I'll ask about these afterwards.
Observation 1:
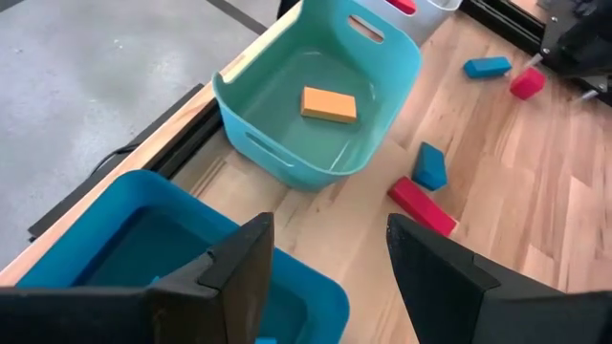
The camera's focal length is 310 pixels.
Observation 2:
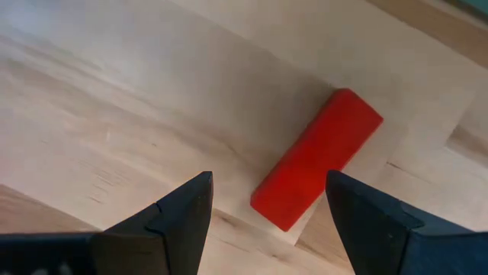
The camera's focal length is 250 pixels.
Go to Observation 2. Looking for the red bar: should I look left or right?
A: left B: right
B: right
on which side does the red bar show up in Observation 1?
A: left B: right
B: right
